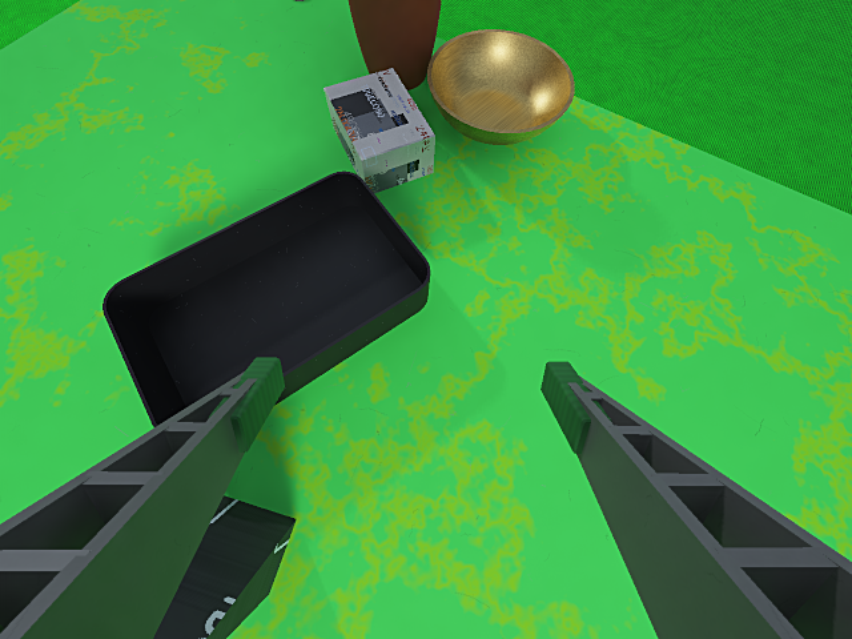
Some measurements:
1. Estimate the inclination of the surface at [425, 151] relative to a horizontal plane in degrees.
90
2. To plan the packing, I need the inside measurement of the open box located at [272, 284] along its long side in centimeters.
15
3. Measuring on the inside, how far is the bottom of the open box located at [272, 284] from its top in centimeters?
3
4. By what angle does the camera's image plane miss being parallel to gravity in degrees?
70
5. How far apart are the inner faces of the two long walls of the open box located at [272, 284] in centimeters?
9
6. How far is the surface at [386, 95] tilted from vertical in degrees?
90
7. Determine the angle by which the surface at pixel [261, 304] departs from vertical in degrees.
90
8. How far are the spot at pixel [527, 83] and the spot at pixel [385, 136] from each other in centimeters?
14
